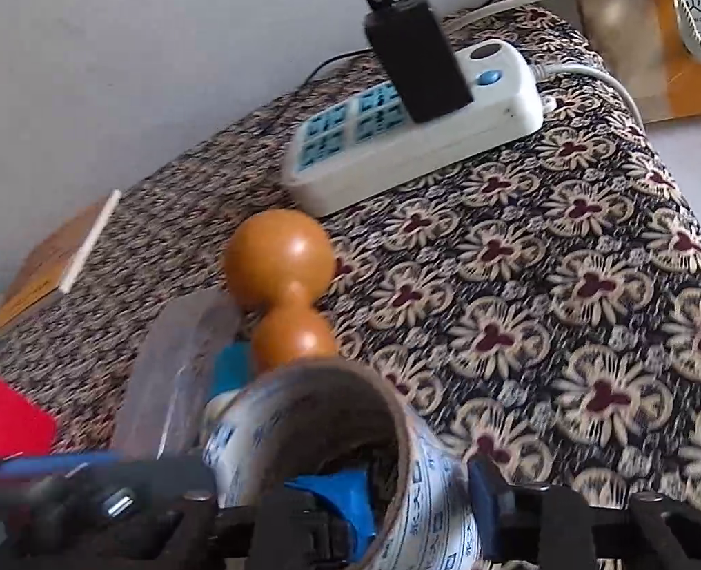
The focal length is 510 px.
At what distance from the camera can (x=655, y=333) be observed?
0.554 feet

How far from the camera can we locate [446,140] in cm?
28.7

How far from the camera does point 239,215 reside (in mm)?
405

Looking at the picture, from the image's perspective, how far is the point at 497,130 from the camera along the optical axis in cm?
27.9

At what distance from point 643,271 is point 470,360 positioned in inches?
3.25

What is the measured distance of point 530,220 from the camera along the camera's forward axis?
9.48 inches

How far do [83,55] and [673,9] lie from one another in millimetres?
624

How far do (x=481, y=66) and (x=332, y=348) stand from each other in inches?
7.79

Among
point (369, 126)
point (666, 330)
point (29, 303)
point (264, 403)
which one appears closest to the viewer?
point (264, 403)

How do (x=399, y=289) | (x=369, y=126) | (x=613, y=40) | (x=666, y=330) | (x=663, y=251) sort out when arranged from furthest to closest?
(x=613, y=40) → (x=369, y=126) → (x=399, y=289) → (x=663, y=251) → (x=666, y=330)

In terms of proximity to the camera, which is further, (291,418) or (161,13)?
(161,13)

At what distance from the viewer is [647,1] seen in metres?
0.33

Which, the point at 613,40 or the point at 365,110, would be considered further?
the point at 613,40

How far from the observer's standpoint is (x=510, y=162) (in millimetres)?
278

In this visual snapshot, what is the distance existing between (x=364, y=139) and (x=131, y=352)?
0.750ft

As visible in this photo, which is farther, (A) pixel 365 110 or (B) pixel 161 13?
(B) pixel 161 13

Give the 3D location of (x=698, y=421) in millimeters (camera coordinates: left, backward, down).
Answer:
(-116, -140, 44)

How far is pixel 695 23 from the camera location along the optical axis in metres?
0.32

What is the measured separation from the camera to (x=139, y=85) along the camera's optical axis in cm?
55.5

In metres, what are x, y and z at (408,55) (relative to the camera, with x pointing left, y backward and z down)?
(-0.027, -0.250, -0.121)

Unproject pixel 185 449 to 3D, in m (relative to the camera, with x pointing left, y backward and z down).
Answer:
(0.086, -0.245, 0.081)

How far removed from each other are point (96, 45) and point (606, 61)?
0.55 metres

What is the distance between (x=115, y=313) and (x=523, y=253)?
1.151 ft
